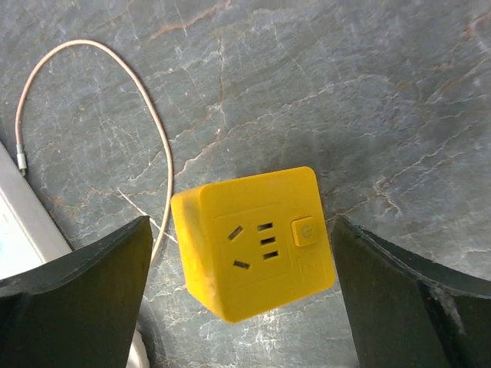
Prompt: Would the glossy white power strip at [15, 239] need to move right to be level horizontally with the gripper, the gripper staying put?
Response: yes

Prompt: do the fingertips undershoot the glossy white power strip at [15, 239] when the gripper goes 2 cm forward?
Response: yes

